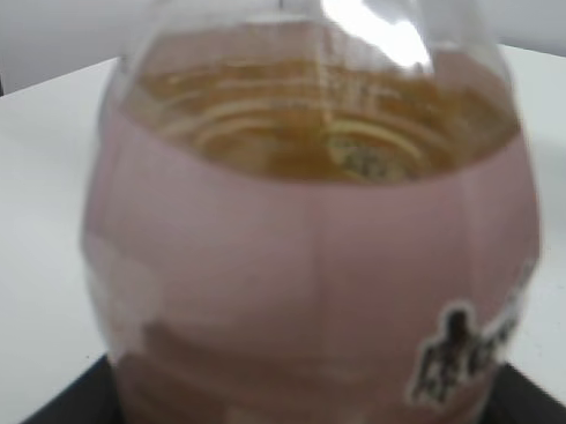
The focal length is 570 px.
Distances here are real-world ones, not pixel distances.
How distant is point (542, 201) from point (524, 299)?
0.086 meters

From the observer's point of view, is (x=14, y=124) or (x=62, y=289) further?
(x=14, y=124)

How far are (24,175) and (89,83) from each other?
14.2 centimetres

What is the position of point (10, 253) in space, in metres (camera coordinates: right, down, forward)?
(-0.135, 0.020, 0.286)

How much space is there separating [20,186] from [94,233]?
0.077 m

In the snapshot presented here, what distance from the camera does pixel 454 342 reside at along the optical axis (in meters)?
0.104

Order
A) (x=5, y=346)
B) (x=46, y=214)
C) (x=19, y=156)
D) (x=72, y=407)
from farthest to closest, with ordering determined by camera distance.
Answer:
(x=19, y=156), (x=46, y=214), (x=5, y=346), (x=72, y=407)

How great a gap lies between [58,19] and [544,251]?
438 mm

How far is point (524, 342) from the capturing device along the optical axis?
0.249 meters

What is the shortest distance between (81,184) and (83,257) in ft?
0.235

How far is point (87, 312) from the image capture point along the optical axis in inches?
10.02

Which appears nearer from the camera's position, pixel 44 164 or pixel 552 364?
pixel 552 364

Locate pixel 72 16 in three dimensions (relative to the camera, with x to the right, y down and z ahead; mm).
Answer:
(-191, -177, 511)

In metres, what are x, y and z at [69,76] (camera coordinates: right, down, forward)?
(-0.179, -0.114, 0.475)

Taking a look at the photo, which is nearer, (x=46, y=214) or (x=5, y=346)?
(x=5, y=346)

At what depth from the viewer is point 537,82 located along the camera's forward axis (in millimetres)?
491

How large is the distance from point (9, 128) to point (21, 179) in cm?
7.3

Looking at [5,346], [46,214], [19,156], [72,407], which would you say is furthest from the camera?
[19,156]

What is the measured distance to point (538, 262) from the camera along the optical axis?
11.63 inches

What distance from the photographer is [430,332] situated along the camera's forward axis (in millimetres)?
110

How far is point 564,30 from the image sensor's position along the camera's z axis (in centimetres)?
55.4

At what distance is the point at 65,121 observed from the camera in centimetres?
40.5

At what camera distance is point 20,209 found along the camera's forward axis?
0.316 metres
